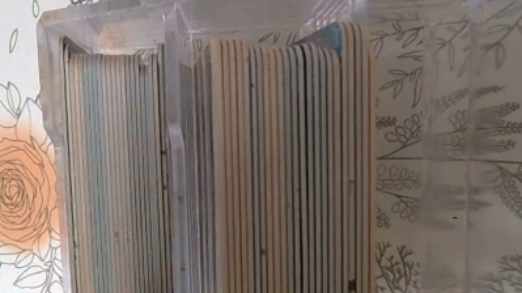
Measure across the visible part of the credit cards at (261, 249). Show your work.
True size ≈ 2.5 cm
Endpoints: (200, 250), (369, 248)
Size in pixels = √((369 - 200)² + (250 - 248)²) = 169 px
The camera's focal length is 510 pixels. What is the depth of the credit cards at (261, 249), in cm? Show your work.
Distance from the camera = focal length · true size / size in pixels = 510 · 2.5 / 169 = 7.5 cm
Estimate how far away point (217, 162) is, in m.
0.073
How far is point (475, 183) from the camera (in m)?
0.127
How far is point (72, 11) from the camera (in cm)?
17.2
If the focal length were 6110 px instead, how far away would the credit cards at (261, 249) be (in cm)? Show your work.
Distance from the camera = focal length · true size / size in pixels = 6110 · 2.5 / 169 = 90.4 cm
